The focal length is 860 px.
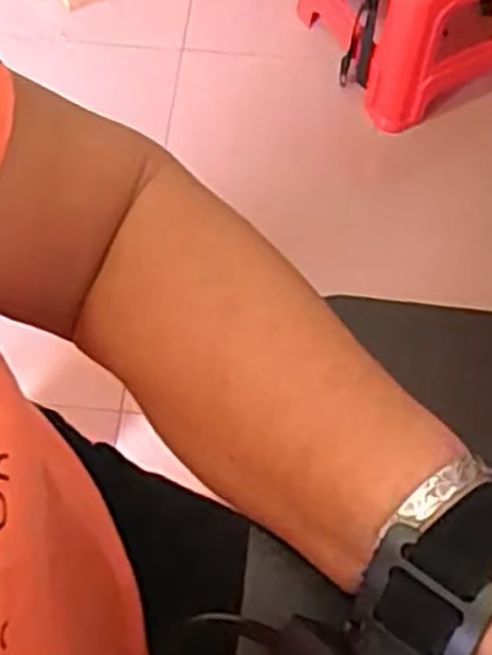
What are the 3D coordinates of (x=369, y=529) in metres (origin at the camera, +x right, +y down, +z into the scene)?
(0.037, 0.060, 0.270)

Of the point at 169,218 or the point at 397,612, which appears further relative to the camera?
the point at 169,218

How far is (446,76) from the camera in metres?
1.234

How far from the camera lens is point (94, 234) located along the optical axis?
33.1 cm

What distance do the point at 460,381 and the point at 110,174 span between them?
16.4cm

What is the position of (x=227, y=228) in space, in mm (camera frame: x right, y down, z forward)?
(-7, -39, 331)

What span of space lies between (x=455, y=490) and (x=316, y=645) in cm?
7.3

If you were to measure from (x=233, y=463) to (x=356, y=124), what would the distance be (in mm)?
1105

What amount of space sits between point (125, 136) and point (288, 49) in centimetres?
111.4

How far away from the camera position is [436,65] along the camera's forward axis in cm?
119.4

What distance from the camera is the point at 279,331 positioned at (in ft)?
0.976

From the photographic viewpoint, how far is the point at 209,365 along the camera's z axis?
12.07 inches

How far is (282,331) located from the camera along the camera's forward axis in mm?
298

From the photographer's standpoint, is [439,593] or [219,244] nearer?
[439,593]

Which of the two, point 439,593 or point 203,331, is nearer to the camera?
point 439,593

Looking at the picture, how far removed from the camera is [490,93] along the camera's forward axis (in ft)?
4.376

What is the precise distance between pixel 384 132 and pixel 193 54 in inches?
14.50

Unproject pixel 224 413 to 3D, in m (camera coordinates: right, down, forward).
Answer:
(-0.007, 0.029, 0.304)

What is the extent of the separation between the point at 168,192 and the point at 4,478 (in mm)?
125

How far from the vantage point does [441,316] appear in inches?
14.54

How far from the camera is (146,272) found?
32.4 centimetres
